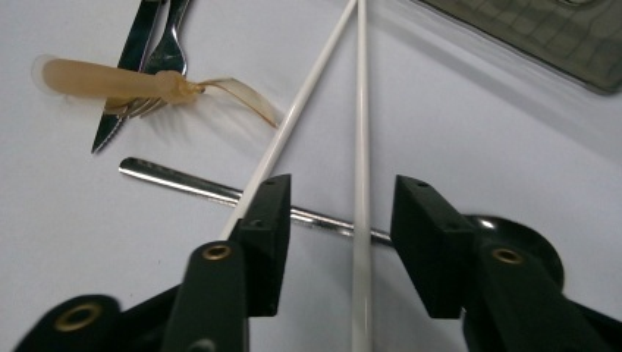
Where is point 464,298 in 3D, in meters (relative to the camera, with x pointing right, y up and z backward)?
(0.033, -0.027, -0.069)

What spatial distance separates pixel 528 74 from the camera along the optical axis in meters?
0.158

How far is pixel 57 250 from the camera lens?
5.43 inches

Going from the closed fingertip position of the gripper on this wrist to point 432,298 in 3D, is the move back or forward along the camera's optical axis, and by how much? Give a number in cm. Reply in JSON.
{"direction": "back", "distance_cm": 4.0}

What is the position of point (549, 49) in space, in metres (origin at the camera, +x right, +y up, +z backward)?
(0.115, 0.061, -0.152)

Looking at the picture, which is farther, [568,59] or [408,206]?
[568,59]

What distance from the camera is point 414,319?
0.116m

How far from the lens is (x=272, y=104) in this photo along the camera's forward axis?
0.530 ft

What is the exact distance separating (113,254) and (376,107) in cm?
13.6

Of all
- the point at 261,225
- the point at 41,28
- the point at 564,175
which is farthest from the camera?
the point at 41,28

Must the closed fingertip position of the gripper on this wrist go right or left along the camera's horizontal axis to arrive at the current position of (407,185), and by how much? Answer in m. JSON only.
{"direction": "right", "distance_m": 0.019}

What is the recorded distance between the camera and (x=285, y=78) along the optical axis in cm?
16.8

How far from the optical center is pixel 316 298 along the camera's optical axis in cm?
12.2

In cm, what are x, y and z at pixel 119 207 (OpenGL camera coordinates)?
(-8.7, -1.4, -14.4)

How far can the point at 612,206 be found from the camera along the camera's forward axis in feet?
0.418

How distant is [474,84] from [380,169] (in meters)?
0.068

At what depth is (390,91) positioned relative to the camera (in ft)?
0.525

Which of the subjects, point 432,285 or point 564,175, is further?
point 564,175

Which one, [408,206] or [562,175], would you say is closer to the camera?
[408,206]

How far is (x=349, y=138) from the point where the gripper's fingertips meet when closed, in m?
0.046

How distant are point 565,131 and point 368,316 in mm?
121

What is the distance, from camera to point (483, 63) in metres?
0.163

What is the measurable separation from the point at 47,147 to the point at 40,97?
36 millimetres

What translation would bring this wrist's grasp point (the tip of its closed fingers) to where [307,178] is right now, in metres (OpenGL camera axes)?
(-0.010, 0.006, -0.032)

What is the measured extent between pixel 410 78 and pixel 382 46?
0.026 meters

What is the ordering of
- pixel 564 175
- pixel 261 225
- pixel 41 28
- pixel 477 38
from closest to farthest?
1. pixel 261 225
2. pixel 564 175
3. pixel 477 38
4. pixel 41 28

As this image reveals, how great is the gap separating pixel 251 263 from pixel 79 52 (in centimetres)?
19.5
